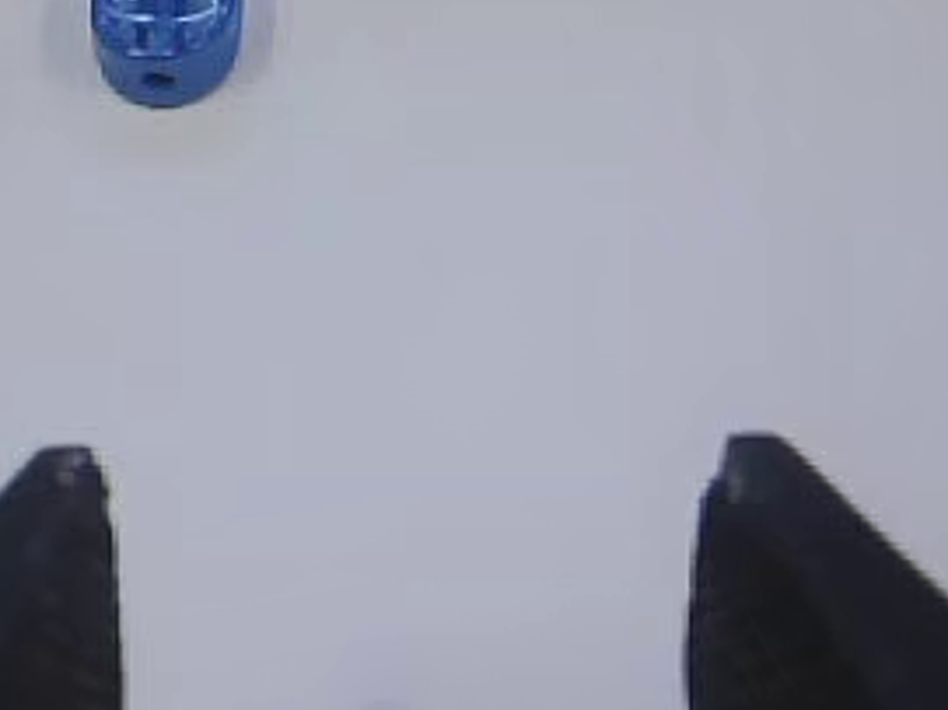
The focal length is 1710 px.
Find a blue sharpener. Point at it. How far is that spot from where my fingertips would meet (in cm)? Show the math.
Where the fingertips would meet: at (394, 488), depth ≈ 12.1 cm
Blue sharpener: at (169, 5), depth ≈ 42.6 cm
Ahead = object depth - fingertip depth = 42.6 - 12.1 = 30.5 cm
Right of the fingertips ≈ -5.9 cm
Down from the fingertips ≈ -5.6 cm
Distance = sqrt(ahead^2 + right^2 + down^2) = sqrt(30.5^2 + (-5.9)^2 + (-5.6)^2) = 31.6 cm
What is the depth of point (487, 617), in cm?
34.3
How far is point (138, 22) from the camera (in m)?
0.416
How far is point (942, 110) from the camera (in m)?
0.422
